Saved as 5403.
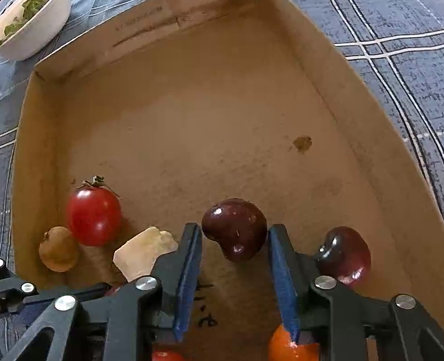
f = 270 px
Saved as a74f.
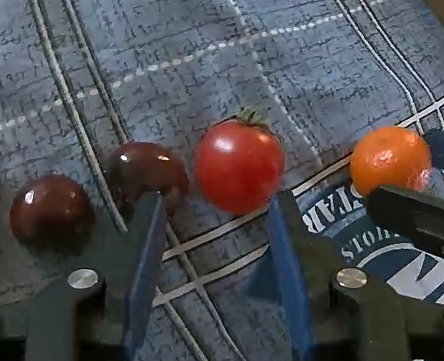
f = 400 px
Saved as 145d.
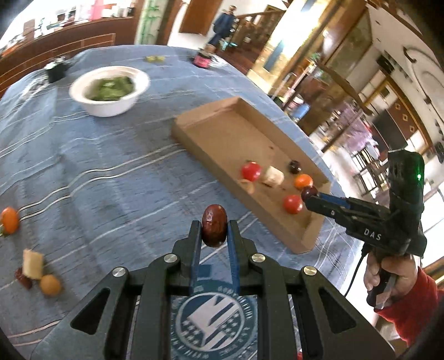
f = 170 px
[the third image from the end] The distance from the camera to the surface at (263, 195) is 14.4 centimeters.
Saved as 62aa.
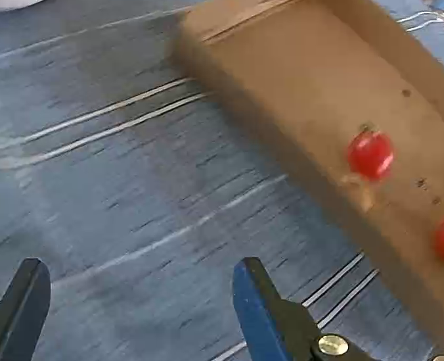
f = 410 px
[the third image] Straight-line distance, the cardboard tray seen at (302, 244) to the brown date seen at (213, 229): 17.8 centimeters.
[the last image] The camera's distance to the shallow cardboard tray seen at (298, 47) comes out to 32.0 centimeters.
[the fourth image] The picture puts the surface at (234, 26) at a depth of 30.1 centimeters.
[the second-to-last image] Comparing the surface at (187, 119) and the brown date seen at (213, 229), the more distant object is the surface at (187, 119).
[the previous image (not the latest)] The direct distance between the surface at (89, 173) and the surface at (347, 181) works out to 307.2 centimeters.
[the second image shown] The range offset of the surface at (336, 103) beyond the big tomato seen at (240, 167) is 4.5 centimeters.
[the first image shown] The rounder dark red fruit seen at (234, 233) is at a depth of 11.8 centimeters.
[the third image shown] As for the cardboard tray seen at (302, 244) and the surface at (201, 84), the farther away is the surface at (201, 84).
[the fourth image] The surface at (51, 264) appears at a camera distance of 18.0 centimeters.
